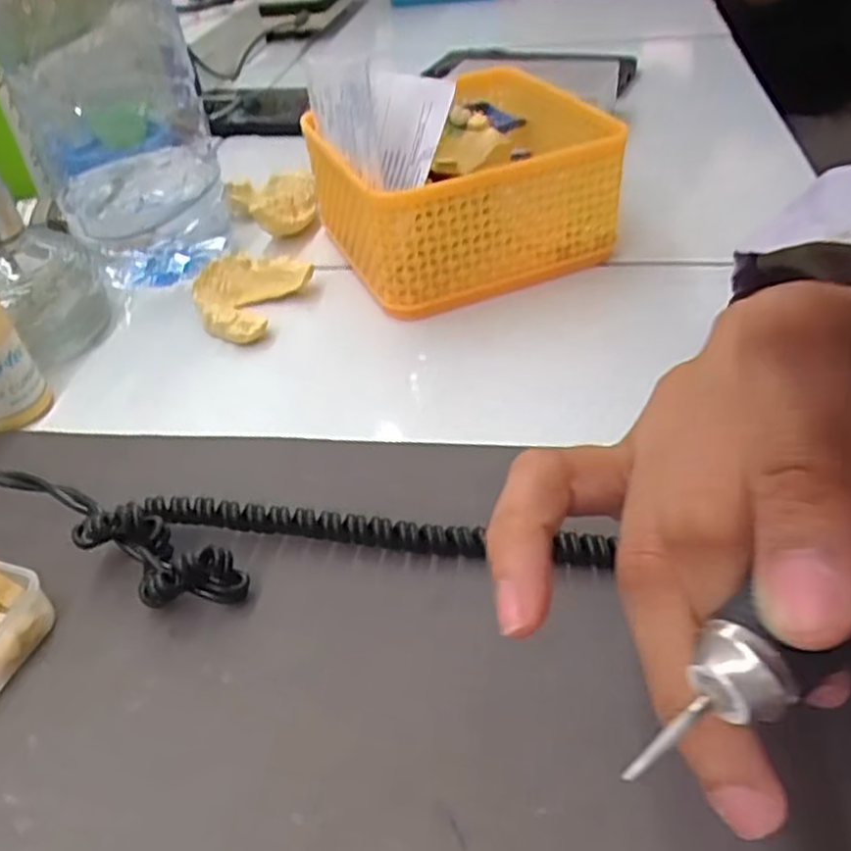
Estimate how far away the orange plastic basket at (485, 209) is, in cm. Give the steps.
Opposite edges: (317, 209), (629, 133)
Physical span ≈ 17.1 cm
Apparent span = sqrt((629 - 317)^2 + (209 - 133)^2) = 321 px
Focal length ≈ 740 px
Distance from the camera = focal length * physical span / apparent span = 740 * 17.1 / 321 = 39.4 cm
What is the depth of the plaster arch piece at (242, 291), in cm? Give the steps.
Opposite edges: (193, 281), (310, 281)
Physical span ≈ 5.7 cm
Apparent span = 310 - 193 = 117 px
Distance from the camera = focal length * physical span / apparent span = 740 * 5.7 / 117 = 36.1 cm
